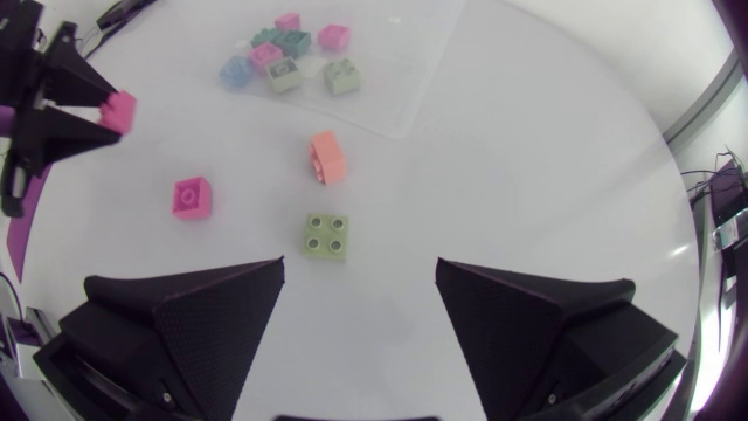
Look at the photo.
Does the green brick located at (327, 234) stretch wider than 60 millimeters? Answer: no
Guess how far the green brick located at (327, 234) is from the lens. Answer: 7.4 inches
